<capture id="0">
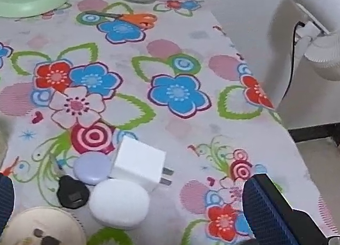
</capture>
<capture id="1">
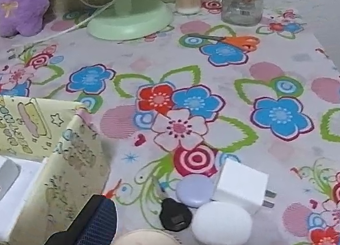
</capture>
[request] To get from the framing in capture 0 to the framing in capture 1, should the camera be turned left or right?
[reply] left
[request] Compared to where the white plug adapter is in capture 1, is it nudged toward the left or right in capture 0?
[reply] left
